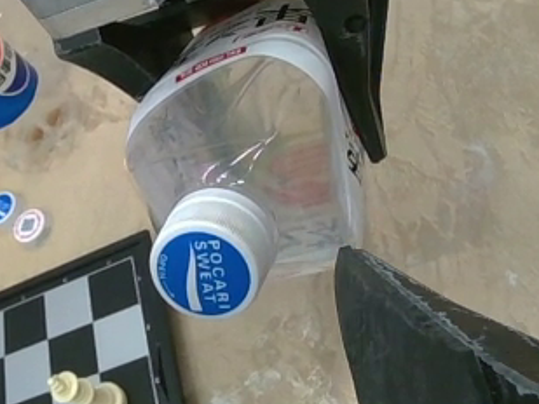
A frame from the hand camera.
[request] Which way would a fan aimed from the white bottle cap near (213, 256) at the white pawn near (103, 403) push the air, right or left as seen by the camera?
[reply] left
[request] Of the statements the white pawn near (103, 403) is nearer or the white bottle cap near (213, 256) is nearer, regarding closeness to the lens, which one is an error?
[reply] the white pawn is nearer
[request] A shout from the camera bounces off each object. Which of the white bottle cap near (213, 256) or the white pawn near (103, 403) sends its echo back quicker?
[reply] the white bottle cap
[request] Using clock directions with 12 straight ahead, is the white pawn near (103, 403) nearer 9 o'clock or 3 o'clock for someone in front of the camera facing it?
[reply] 3 o'clock
